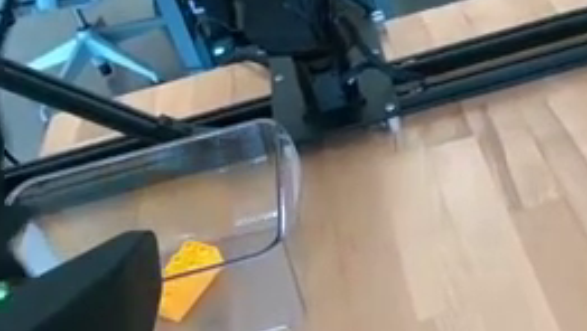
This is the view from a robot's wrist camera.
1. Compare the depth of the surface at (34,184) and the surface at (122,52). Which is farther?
surface at (122,52)
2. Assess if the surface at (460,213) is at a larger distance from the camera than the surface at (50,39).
no
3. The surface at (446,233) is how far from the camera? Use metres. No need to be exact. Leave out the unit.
0.58
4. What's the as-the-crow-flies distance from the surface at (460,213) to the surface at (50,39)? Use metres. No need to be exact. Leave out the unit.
2.54
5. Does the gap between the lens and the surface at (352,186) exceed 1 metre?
no
